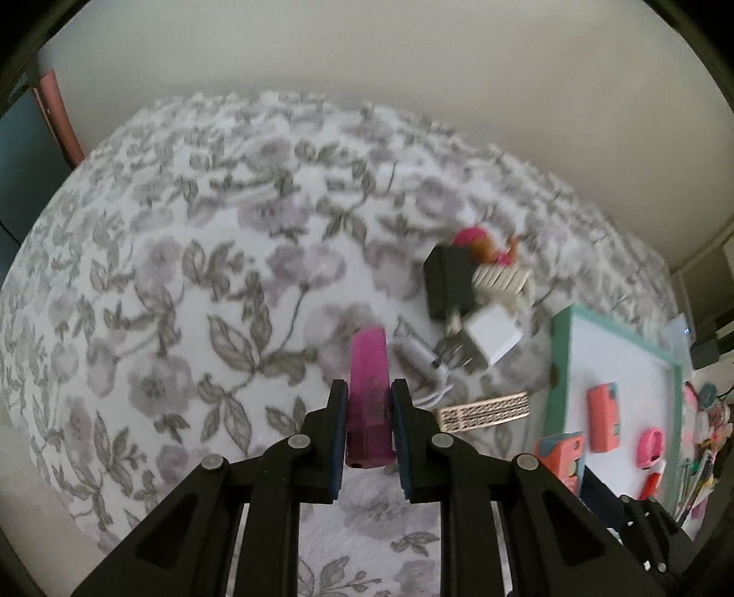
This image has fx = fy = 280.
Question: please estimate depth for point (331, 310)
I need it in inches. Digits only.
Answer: 9

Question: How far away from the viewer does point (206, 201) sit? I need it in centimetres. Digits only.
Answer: 25

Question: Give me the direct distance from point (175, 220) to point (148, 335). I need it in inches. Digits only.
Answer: 5

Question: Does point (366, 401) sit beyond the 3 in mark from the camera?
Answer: yes

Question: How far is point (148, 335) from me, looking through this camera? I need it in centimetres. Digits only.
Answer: 19

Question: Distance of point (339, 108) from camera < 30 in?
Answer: yes

